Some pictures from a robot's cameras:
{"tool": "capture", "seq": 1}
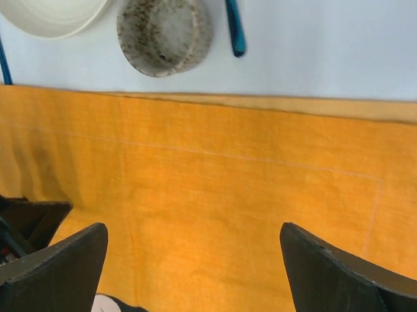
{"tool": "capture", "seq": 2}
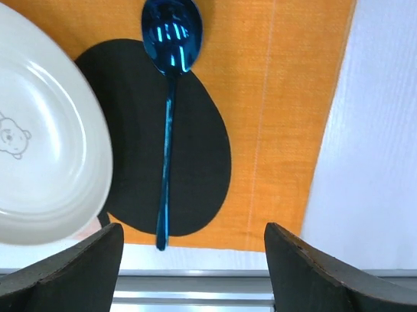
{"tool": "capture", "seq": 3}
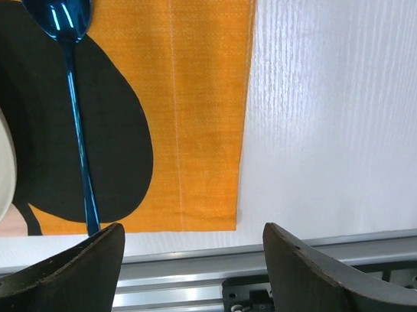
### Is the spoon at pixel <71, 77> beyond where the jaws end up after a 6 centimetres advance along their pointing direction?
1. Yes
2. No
1

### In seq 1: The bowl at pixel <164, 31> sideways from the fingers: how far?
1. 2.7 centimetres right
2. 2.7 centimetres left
2

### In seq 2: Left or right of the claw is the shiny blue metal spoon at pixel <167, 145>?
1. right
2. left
2

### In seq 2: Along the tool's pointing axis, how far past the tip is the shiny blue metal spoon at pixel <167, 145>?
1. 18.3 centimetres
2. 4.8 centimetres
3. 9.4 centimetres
3

